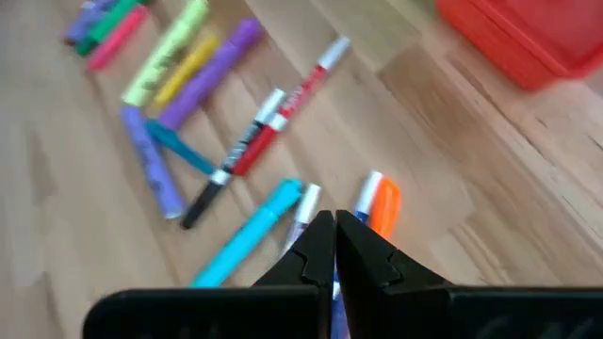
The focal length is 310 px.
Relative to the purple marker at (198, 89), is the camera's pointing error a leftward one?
No

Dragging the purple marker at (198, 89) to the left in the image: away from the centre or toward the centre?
Away from the centre

